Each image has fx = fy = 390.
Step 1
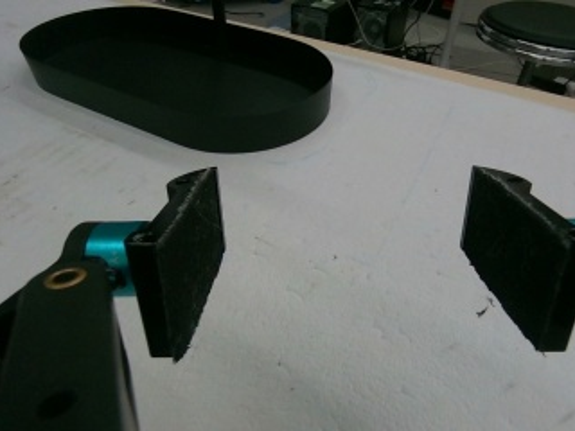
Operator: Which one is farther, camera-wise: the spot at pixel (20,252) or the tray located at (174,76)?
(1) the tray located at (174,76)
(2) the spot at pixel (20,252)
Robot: (1)
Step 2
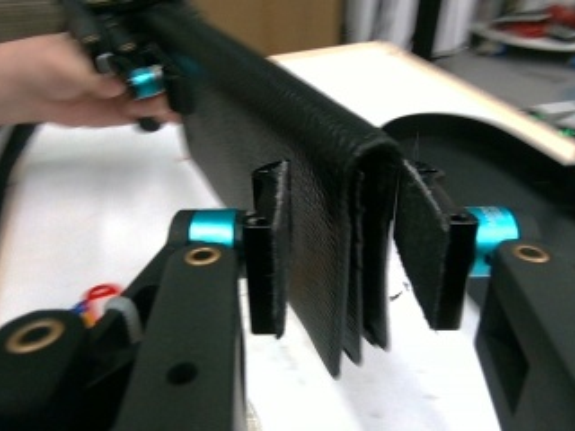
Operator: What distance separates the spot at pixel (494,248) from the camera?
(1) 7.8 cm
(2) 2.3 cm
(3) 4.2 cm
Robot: (1)
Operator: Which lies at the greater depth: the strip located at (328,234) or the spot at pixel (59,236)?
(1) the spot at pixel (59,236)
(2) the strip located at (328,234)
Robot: (1)
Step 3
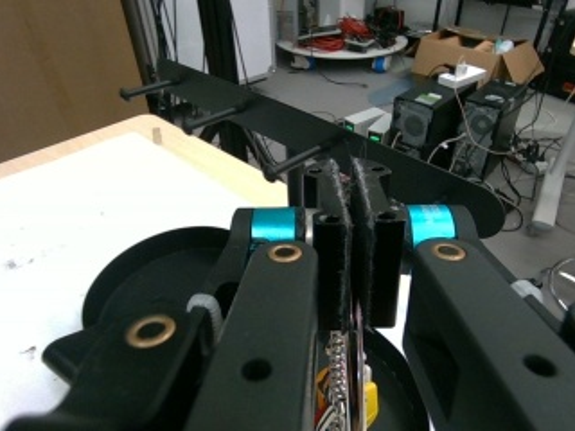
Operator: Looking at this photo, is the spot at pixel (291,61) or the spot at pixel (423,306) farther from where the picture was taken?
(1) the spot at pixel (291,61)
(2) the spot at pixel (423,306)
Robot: (1)
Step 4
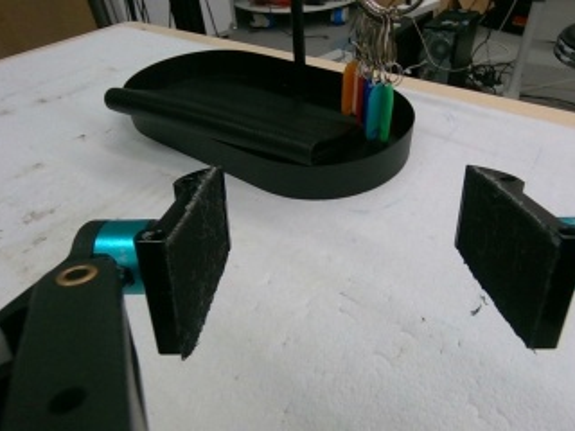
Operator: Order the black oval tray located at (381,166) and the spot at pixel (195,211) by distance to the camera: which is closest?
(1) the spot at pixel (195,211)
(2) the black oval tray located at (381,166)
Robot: (1)
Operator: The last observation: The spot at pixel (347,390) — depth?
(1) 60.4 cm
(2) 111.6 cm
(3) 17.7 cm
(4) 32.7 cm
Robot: (3)
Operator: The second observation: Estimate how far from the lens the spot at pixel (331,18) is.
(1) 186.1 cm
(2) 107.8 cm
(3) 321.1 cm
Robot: (1)
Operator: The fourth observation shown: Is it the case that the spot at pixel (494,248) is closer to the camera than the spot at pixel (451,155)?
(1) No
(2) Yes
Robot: (2)
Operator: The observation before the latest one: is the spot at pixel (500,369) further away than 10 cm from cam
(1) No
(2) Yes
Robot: (1)
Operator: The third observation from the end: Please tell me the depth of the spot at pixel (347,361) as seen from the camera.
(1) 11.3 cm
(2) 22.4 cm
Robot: (2)
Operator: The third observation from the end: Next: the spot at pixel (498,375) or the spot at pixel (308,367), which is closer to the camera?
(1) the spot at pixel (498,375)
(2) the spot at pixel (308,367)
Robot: (1)
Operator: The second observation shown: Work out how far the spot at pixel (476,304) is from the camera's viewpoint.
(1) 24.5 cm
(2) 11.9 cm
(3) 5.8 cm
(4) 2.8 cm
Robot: (1)
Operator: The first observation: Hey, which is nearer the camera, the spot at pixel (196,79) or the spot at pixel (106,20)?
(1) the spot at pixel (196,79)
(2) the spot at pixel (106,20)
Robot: (1)
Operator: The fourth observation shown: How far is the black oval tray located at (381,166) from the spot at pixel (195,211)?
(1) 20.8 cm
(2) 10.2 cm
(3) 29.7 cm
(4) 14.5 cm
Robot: (1)
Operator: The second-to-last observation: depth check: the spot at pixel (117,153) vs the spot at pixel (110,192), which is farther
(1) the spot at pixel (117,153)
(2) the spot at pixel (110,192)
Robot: (1)
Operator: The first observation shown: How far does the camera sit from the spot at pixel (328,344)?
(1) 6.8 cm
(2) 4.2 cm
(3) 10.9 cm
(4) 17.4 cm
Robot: (4)
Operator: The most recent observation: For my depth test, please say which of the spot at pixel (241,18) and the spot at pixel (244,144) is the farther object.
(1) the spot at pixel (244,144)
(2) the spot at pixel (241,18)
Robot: (2)
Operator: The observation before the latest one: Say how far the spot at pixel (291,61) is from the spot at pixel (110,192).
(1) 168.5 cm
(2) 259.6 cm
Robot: (2)
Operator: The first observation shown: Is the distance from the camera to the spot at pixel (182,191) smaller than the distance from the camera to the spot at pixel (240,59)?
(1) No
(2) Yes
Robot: (2)
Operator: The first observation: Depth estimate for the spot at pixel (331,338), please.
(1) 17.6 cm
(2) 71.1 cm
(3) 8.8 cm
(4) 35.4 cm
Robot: (1)
